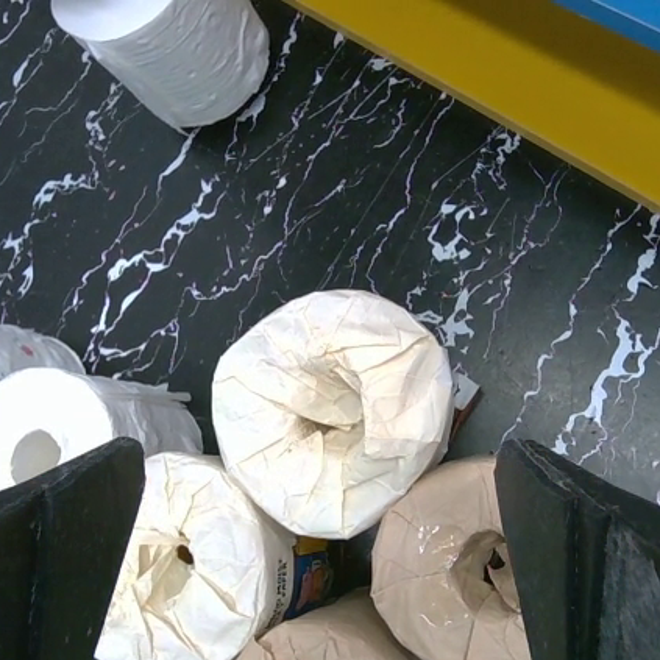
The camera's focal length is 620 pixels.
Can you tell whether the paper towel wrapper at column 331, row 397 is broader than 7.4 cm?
Yes.
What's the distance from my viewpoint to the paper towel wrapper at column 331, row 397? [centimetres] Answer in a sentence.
It's roughly 29.8 cm from the lens.
